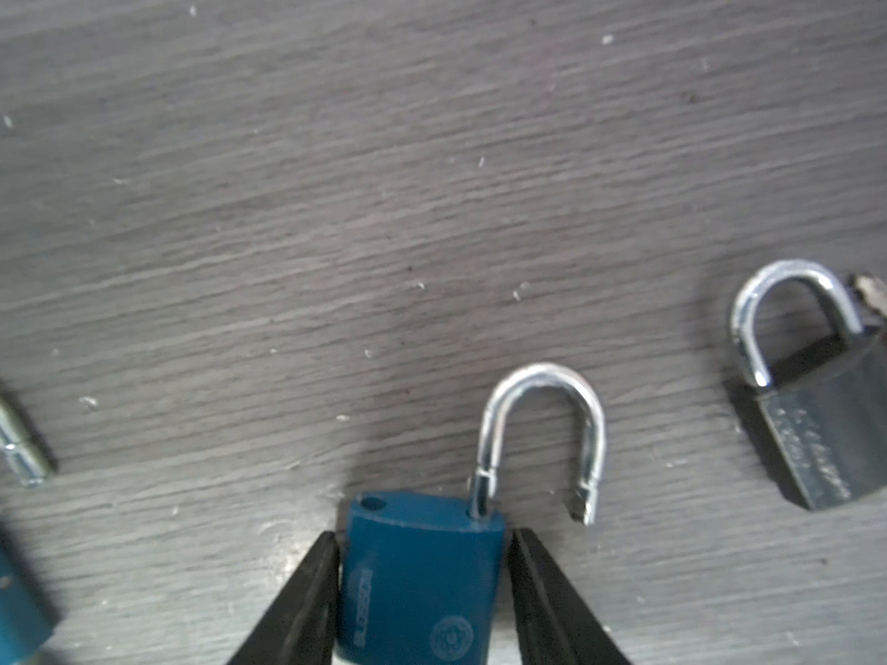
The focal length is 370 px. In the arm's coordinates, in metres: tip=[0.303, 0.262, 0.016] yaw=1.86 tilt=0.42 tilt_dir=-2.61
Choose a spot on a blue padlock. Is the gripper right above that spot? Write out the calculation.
Blue padlock: at (418, 581)
Where the gripper would land: (424, 549)
Offset right in the image ≈ 0.000 m
Offset up in the image ≈ 0.001 m
Image right, in the arm's axes = (cos(yaw), sin(yaw)) = (cos(1.86), sin(1.86)) = (-0.285, 0.958)
Image up, in the arm's axes = (-sin(yaw), cos(yaw)) = (-0.958, -0.285)
Move = offset right × image right + offset up × image up = 0.000 × (-0.285, 0.958) + 0.001 × (-0.958, -0.285) = (-0.001, 0.000) m
Goal = tip + move = (0.303, 0.262) + (-0.001, 0.000) = (0.302, 0.262) m
Distance to move = √((-0.001)² + 0.000²) = 0.001 m
Lined up (within 0.02 m)? 0.001 < 0.02, so yes
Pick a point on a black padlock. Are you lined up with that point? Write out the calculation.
Black padlock: at (842, 438)
Where the gripper would land: (424, 549)
Offset right in the image ≈ 0.093 m
Offset up in the image ≈ 0.031 m
Image right, in the arm's axes = (cos(yaw), sin(yaw)) = (cos(1.86), sin(1.86)) = (-0.285, 0.958)
Image up, in the arm's axes = (-sin(yaw), cos(yaw)) = (-0.958, -0.285)
Move = offset right × image right + offset up × image up = 0.093 × (-0.285, 0.958) + 0.031 × (-0.958, -0.285) = (-0.056, 0.080) m
Goal = tip + move = (0.303, 0.262) + (-0.056, 0.080) = (0.247, 0.342) m
Distance to move = √((-0.056)² + 0.080²) = 0.098 m
Lined up (within 0.02 m)? 0.098 ≥ 0.02, so no
